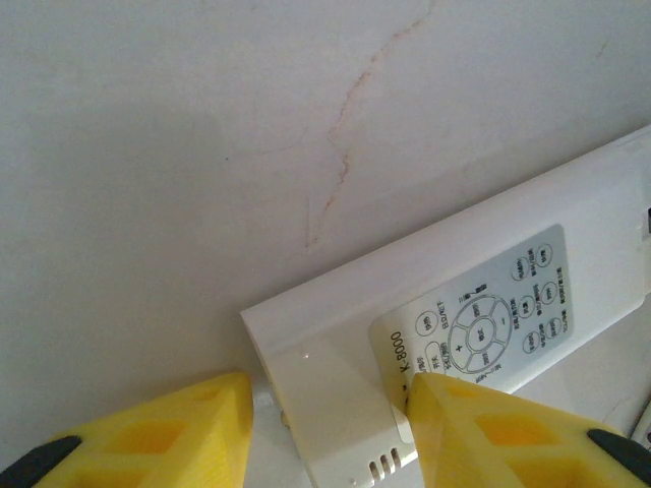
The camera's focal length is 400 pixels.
How far left/right must the TCP travel to sit in line with the remote control near (478, 305)?
3.5cm right
Give the along-axis distance from the fingertip plane to the remote control near (478, 305).
1.0cm
